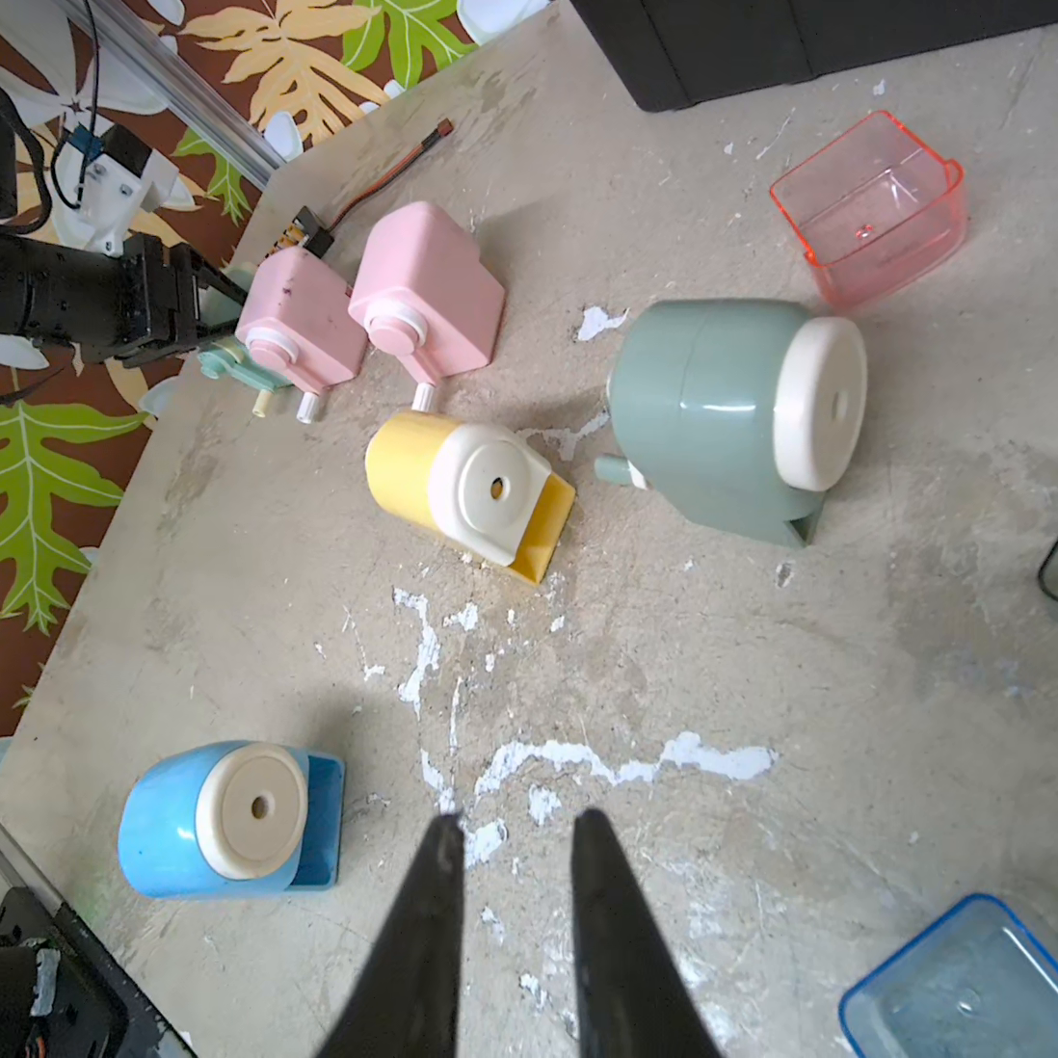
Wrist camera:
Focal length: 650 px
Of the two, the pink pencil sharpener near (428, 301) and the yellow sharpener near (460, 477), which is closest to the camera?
the yellow sharpener

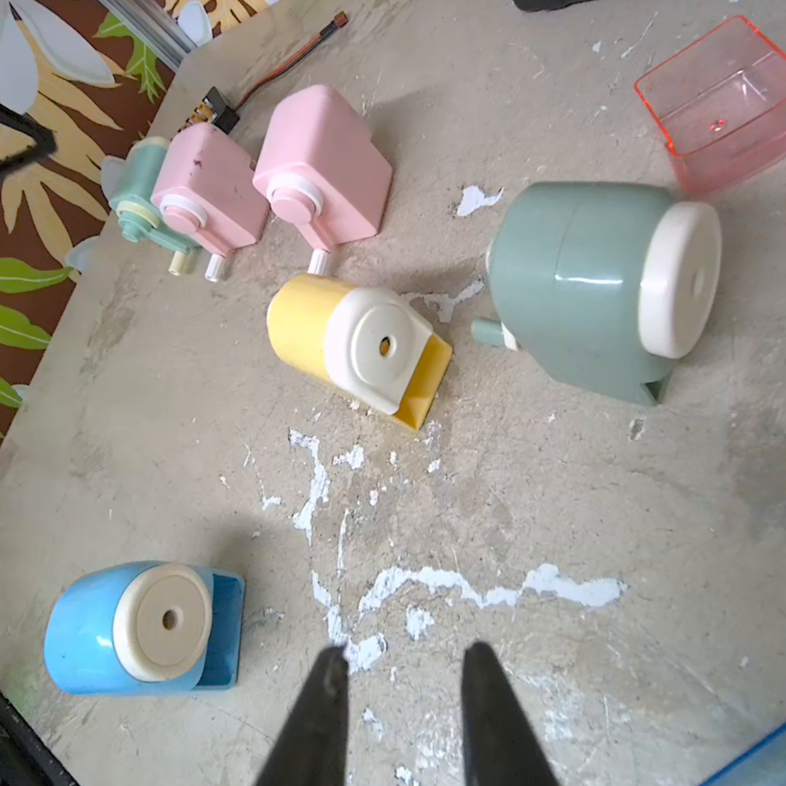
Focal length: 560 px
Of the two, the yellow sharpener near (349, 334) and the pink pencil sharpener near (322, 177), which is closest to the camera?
the yellow sharpener

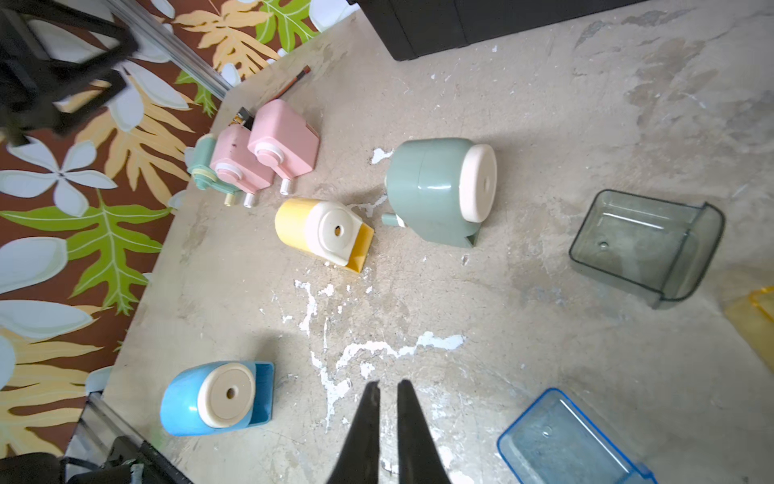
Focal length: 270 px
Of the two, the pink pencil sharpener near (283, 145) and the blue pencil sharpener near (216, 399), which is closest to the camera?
the blue pencil sharpener

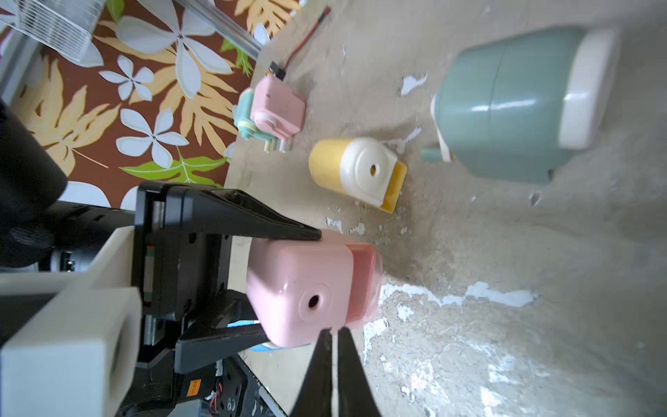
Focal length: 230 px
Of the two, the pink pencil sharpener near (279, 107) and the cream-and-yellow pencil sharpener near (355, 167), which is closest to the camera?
the cream-and-yellow pencil sharpener

